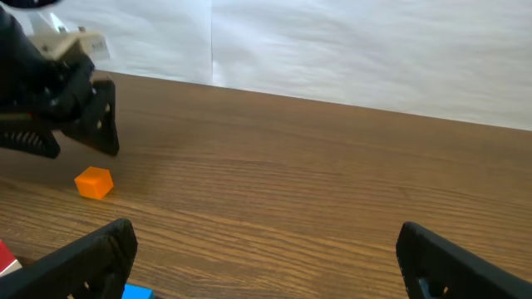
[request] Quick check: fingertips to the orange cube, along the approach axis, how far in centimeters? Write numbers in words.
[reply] Eighteen centimetres
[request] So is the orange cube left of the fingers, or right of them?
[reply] Left
